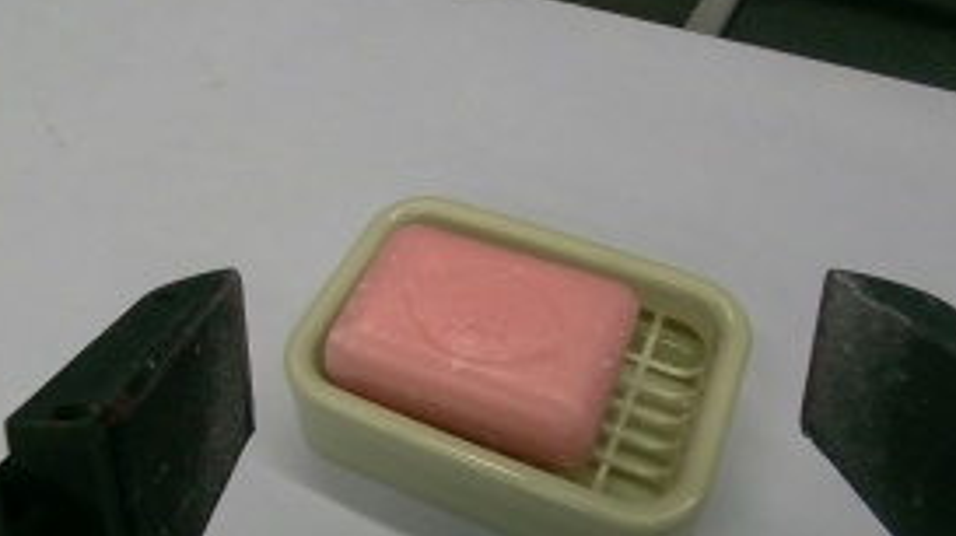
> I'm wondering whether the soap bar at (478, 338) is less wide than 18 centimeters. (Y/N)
Y.
